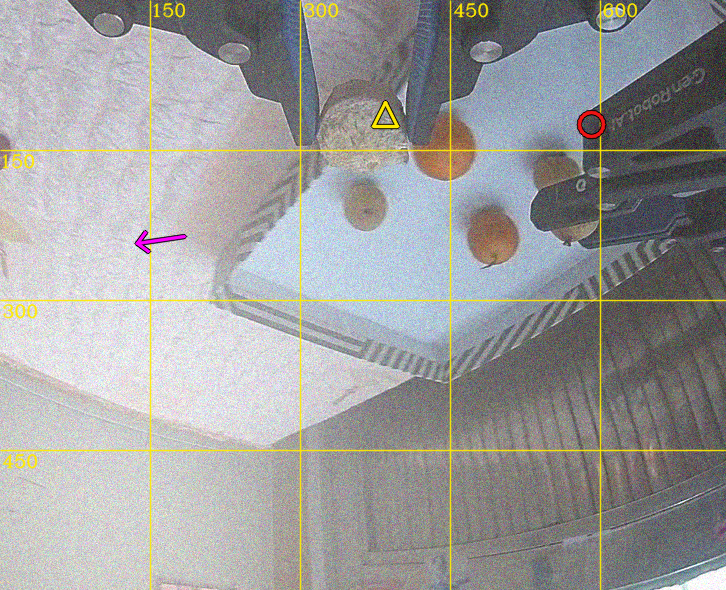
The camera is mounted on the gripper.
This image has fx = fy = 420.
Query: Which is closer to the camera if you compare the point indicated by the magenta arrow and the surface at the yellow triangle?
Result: The surface at the yellow triangle.
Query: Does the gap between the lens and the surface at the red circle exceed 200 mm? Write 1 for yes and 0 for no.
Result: 0
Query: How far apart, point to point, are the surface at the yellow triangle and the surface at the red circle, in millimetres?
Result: About 59 mm.
